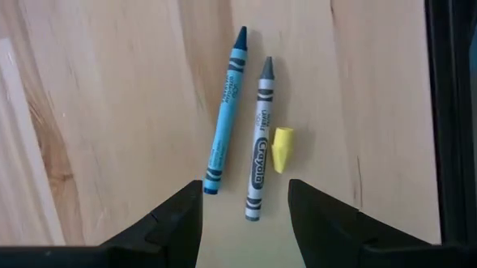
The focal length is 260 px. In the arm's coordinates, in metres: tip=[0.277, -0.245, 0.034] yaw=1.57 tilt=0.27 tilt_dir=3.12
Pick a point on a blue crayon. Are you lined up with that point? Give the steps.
Blue crayon: pixel (224, 113)
Spot straight below the gripper: (241, 174)
Offset right in the image: about -0.009 m
Offset up in the image: about 0.035 m
Image right, in the arm's axes = (cos(yaw), sin(yaw)) = (cos(1.57), sin(1.57)) = (0.001, 1.000)
Image up, in the arm's axes = (-sin(yaw), cos(yaw)) = (-1.000, 0.001)
Move = offset right * image right + offset up * image up = -0.009 * (0.001, 1.000) + 0.035 * (-1.000, 0.001) = (-0.035, -0.009) m
New position = tip + move = (0.277, -0.245) + (-0.035, -0.009) = (0.242, -0.254) m
Distance to move = sqrt((-0.035)^2 + (-0.009)^2) = 0.036 m
Lined up (within 0.02 m)? 0.036 >= 0.02, so no
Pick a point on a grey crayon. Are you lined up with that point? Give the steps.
Grey crayon: pixel (259, 142)
Spot straight below the gripper: (241, 174)
Offset right in the image: about 0.010 m
Offset up in the image: about 0.019 m
Image right, in the arm's axes = (cos(yaw), sin(yaw)) = (cos(1.57), sin(1.57)) = (0.001, 1.000)
Image up, in the arm's axes = (-sin(yaw), cos(yaw)) = (-1.000, 0.001)
Move = offset right * image right + offset up * image up = 0.010 * (0.001, 1.000) + 0.019 * (-1.000, 0.001) = (-0.019, 0.010) m
New position = tip + move = (0.277, -0.245) + (-0.019, 0.010) = (0.258, -0.235) m
Distance to move = sqrt((-0.019)^2 + 0.010^2) = 0.021 m
Lined up (within 0.02 m)? 0.021 >= 0.02, so no
